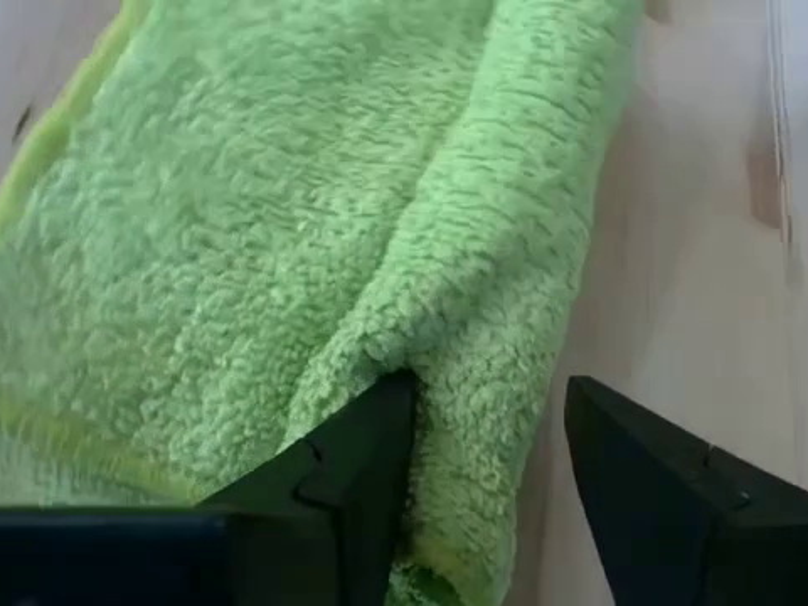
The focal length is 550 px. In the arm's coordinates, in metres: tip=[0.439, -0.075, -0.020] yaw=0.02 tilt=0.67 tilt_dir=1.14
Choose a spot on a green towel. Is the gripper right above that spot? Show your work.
Green towel: at (287, 219)
Going straight down, the gripper lands at: (497, 404)
Error right in the picture ≈ -0.042 m
Error up in the picture ≈ 0.039 m
Picture right, in the arm's axes = (cos(yaw), sin(yaw)) = (cos(0.02), sin(0.02)) = (1.000, 0.020)
Picture up, in the arm's axes = (-sin(yaw), cos(yaw)) = (-0.020, 1.000)
Move = error right · picture right + error up · picture up = -0.042 · (1.000, 0.020) + 0.039 · (-0.020, 1.000) = (-0.043, 0.038) m
Goal = tip + move = (0.439, -0.075) + (-0.043, 0.038) = (0.396, -0.037) m
Distance to move = √((-0.043)² + 0.038²) = 0.057 m
Lined up (within 0.02 m)? 0.057 ≥ 0.02, so no
